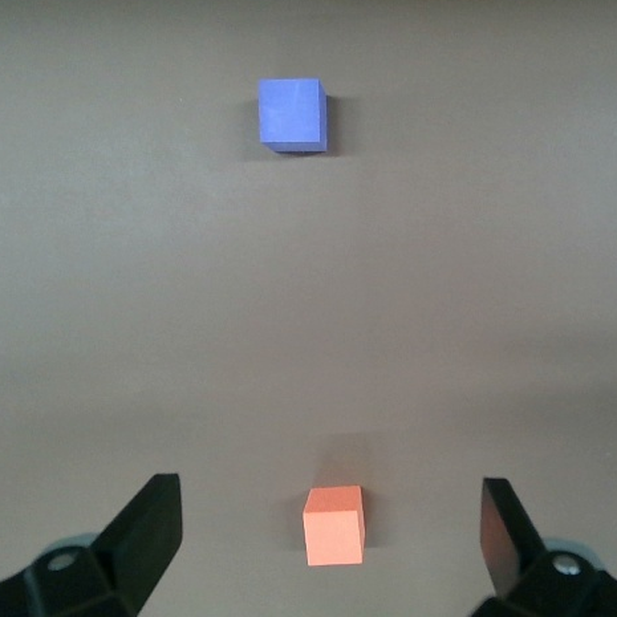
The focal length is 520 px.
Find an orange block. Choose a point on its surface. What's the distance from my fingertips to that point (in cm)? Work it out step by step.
Where the fingertips would meet: at (335, 487), depth ≈ 16.4 cm
Orange block: at (336, 524), depth ≈ 56.4 cm
Ahead = object depth - fingertip depth = 56.4 - 16.4 = 40.0 cm
Right of the fingertips ≈ -2.6 cm
Down from the fingertips ≈ 18.8 cm
Straight-line distance = √(ahead² + right² + down²) = √(40.0² + (-2.6)² + 18.8²) = 44.3 cm
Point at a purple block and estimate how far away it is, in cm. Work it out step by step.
Position in the image: (295, 114)
Edges: (293, 78), (293, 153)
Size in the image = 153 - 78 = 75 px
Real size ≈ 7.2 cm
Distance from the camera = focal length · real size / size in the image = 520 · 7.2 / 75 = 49.9 cm
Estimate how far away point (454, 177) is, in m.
0.56
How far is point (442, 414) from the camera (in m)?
0.60
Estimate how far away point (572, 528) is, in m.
0.61
